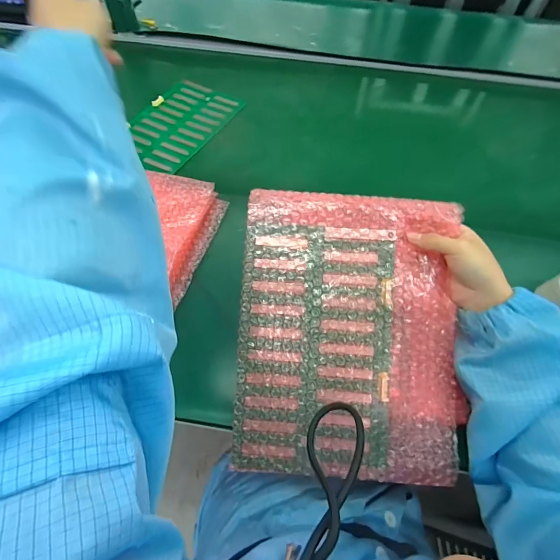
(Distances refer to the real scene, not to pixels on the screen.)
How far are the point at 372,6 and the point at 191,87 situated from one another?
741mm

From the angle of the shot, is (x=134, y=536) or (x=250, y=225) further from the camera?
(x=250, y=225)

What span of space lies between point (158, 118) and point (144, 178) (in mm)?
501

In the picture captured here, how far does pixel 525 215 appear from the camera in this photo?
1.825 ft

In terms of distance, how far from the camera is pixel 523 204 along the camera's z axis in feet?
1.846

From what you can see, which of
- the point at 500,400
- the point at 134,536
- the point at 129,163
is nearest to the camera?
the point at 134,536

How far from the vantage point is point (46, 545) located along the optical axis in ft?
0.426

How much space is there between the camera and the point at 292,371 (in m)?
0.349

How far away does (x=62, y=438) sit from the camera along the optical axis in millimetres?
156

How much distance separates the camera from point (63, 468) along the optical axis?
14.8 centimetres

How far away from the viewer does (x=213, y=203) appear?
0.510 meters

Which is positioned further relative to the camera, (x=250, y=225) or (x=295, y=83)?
(x=295, y=83)

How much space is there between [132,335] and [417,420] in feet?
1.008

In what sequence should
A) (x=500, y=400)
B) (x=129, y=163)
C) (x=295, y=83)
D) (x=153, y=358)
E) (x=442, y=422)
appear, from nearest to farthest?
(x=153, y=358) → (x=129, y=163) → (x=500, y=400) → (x=442, y=422) → (x=295, y=83)

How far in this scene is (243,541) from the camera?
39.9 cm

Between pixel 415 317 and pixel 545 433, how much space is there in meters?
0.155

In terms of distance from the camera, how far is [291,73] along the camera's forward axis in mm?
822

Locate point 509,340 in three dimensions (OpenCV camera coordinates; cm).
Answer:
(21.4, 5.6, 29.5)

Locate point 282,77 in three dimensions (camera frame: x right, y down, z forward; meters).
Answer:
(0.005, -0.510, 0.800)

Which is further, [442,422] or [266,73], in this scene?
[266,73]

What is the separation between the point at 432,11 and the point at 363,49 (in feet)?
0.749

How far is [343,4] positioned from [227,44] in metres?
0.475

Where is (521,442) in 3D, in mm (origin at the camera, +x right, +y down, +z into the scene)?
(239, 161, 312)
